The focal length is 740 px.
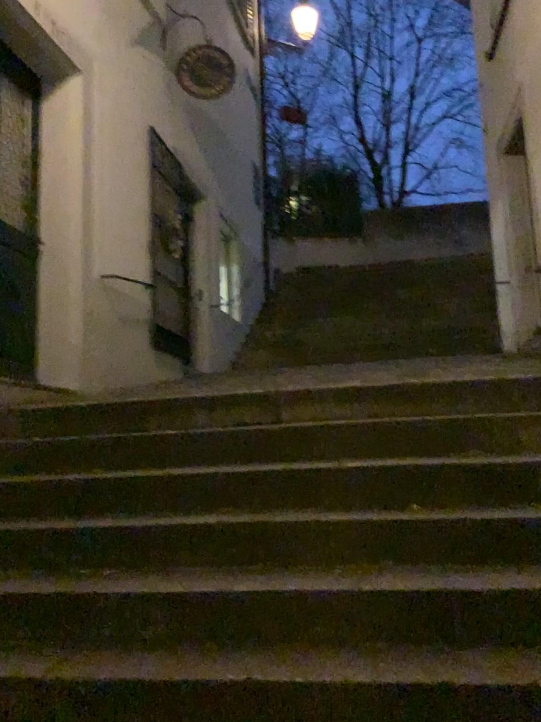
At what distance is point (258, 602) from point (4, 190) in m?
3.60

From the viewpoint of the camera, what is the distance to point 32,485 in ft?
10.2

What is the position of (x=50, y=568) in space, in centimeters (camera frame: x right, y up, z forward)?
(-75, -70, 257)

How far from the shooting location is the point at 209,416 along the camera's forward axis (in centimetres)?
344

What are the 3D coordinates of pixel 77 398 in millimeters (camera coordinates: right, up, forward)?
(-973, -188, 3767)

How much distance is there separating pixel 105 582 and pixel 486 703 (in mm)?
1228

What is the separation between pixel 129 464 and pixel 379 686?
1.55 metres

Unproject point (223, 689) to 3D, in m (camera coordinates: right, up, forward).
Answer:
(-0.12, -0.87, 2.02)

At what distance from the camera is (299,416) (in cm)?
335

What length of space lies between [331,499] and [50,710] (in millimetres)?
1168

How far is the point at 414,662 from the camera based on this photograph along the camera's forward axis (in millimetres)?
1968

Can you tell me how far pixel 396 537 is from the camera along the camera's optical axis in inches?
97.9

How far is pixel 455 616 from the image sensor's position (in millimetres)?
2142

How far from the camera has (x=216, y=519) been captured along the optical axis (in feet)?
9.12

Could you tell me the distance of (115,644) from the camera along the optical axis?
2.23 metres

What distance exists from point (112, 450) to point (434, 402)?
1.44m

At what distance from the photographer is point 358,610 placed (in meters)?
2.23
